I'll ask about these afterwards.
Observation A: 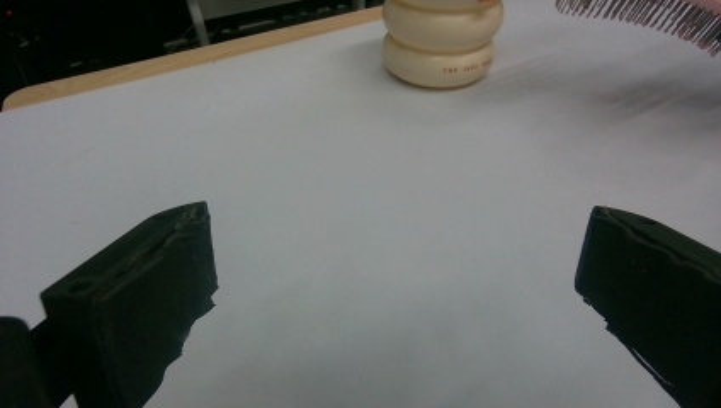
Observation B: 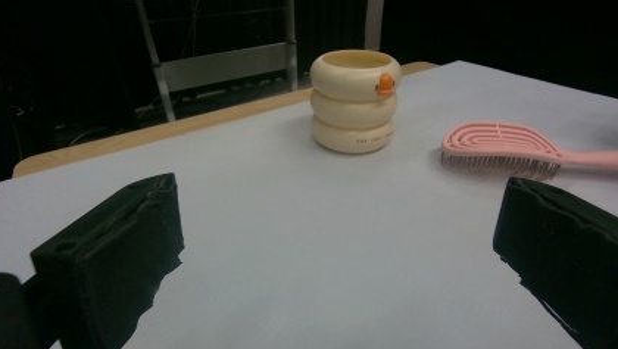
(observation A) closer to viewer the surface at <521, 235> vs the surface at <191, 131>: The surface at <521, 235>.
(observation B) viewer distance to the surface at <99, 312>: 6.0 centimeters.
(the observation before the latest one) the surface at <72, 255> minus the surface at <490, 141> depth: -6.6 centimeters.
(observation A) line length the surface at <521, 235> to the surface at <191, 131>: 25.1 centimeters.
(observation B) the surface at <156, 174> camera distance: 35.2 centimeters.
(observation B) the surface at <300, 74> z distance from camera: 236.1 centimeters.
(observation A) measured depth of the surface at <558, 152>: 26.3 centimeters.
